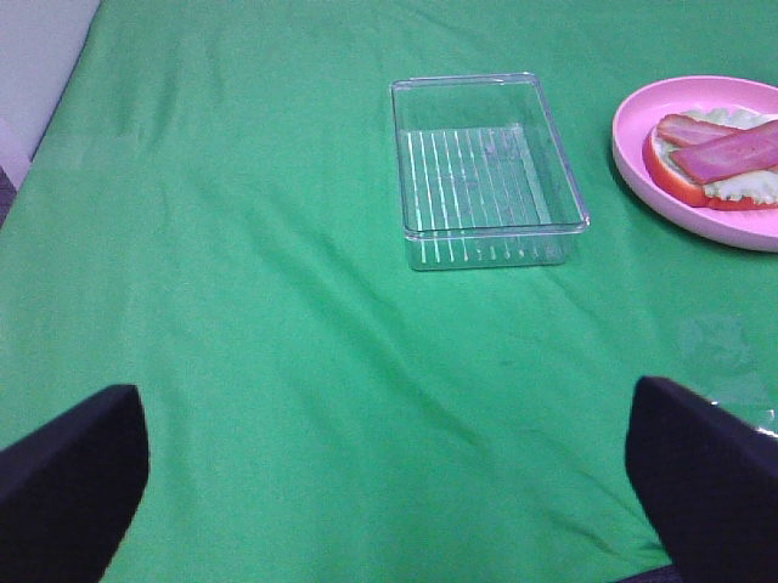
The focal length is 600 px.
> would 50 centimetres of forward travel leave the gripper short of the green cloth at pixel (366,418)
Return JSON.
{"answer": false}
